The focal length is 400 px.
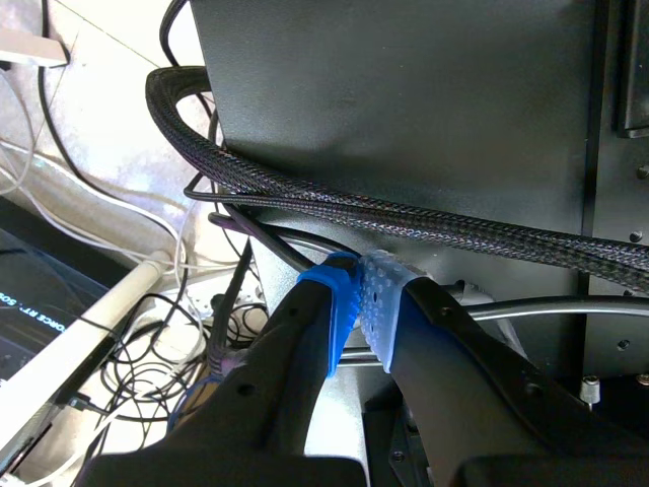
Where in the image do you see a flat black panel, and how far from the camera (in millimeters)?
(406, 91), 157 millimeters

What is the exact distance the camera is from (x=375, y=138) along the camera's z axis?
6.47 inches

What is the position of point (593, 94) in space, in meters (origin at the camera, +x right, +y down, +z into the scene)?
(0.104, -0.061, 0.154)

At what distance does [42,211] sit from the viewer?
0.967m

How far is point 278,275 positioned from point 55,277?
0.967 meters

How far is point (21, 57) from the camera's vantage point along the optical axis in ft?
2.513

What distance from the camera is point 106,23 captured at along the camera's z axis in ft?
2.626

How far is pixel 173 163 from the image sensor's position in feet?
3.028

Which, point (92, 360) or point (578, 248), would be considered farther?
point (92, 360)

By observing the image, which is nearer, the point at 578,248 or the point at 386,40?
the point at 578,248

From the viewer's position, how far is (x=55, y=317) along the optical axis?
3.206ft

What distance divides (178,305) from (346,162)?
1.007 metres

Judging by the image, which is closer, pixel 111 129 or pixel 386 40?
pixel 386 40

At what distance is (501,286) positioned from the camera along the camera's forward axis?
7.39 inches

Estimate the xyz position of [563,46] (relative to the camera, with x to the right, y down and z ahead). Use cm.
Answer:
(8.9, -7.7, 14.8)

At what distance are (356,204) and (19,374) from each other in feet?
2.822

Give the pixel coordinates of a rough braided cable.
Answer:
[406, 212]

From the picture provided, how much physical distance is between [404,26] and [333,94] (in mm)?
35

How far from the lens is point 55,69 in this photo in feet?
2.753
